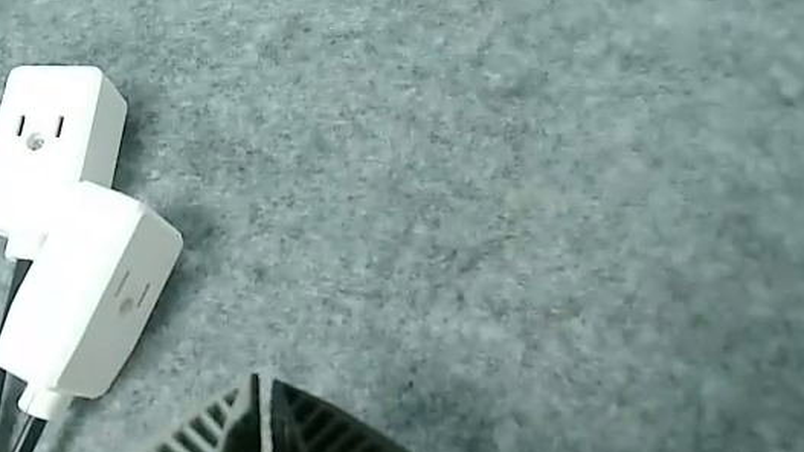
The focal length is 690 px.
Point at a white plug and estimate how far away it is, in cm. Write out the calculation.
Location: (93, 284)
Opposite edges: (36, 416), (131, 198)
Size in the image = √((131 - 36)² + (416 - 198)²) = 238 px
Actual size ≈ 5.7 cm
Depth = focal length × actual size / size in the image = 690 × 5.7 / 238 = 16.5 cm
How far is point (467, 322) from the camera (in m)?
0.172
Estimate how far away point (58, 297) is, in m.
0.160
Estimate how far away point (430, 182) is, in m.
0.188
